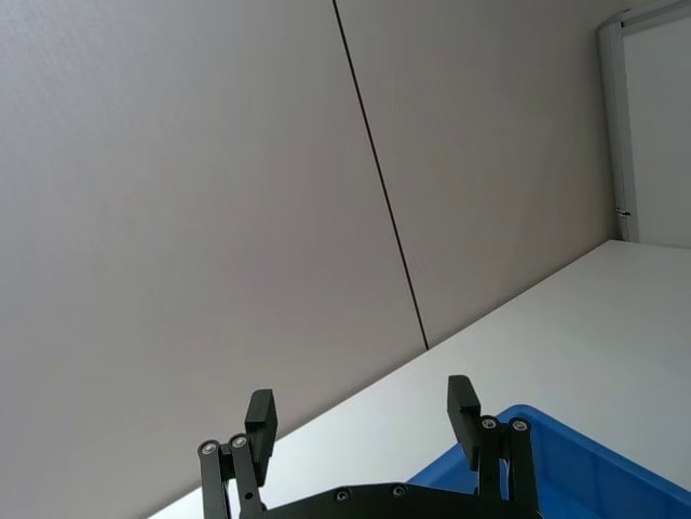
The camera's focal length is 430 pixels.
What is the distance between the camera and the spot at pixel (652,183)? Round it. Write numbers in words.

sixty-six centimetres

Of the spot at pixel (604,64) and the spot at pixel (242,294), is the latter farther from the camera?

no

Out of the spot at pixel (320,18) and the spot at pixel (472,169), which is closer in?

the spot at pixel (320,18)

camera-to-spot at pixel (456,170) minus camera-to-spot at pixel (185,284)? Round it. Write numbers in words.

fourteen centimetres

